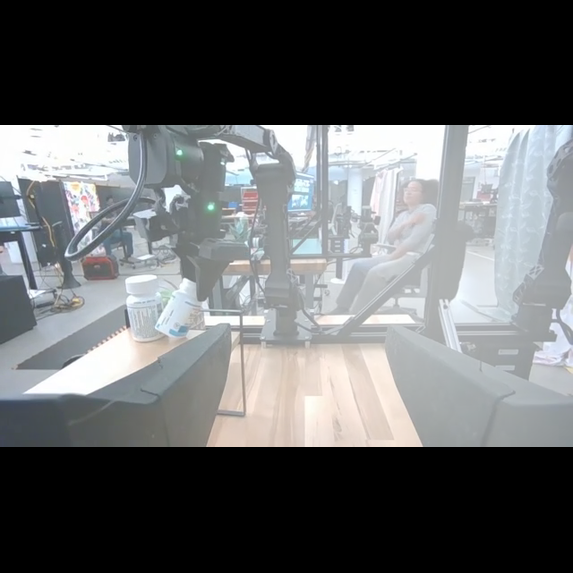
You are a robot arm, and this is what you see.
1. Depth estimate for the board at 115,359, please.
around 39.1 centimeters
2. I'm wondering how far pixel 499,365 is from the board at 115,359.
around 83.3 centimeters
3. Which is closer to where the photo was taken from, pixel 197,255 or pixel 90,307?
pixel 197,255
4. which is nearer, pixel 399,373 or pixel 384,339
pixel 399,373
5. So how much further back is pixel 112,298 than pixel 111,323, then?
around 80.1 centimeters
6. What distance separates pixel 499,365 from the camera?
around 71.6 centimeters
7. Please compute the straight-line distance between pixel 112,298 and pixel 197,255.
around 408.3 centimeters
